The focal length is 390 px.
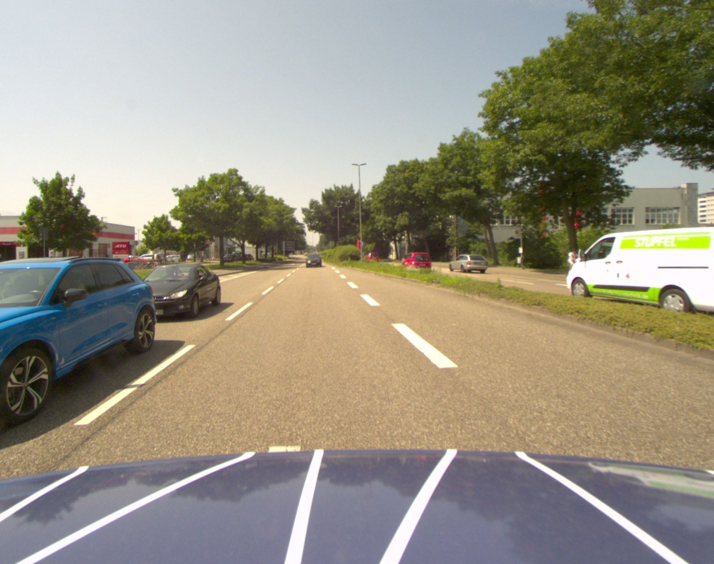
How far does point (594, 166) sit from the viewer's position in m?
24.9

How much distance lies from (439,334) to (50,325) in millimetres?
6418

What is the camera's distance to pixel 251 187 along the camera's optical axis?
41642mm

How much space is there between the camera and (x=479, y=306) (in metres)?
11.6

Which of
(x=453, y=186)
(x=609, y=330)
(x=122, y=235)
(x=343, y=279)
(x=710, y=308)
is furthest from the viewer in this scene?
(x=122, y=235)

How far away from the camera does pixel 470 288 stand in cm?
1377

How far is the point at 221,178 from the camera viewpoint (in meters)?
38.3

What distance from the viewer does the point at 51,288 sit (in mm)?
4848

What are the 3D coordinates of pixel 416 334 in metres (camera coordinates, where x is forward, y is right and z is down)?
(8.00, 1.12, 1.02)

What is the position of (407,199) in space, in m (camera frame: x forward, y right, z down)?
(58.96, 7.14, -12.44)

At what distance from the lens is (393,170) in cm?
6260

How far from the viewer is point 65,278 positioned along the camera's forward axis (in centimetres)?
459

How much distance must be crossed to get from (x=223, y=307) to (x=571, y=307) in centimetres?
955

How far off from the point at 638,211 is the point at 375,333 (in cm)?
8192

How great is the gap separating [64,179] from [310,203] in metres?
46.6

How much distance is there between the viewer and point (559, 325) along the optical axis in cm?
864

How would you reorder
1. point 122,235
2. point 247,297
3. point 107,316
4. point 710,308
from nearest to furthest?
1. point 107,316
2. point 710,308
3. point 247,297
4. point 122,235

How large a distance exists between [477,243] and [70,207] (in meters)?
52.3

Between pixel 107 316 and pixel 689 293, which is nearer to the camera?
pixel 107 316

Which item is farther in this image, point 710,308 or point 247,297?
point 247,297

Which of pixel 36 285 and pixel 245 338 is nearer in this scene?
pixel 36 285

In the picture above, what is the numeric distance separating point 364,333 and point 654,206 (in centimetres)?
8415

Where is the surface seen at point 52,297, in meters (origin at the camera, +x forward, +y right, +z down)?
(4.87, -4.07, 0.20)
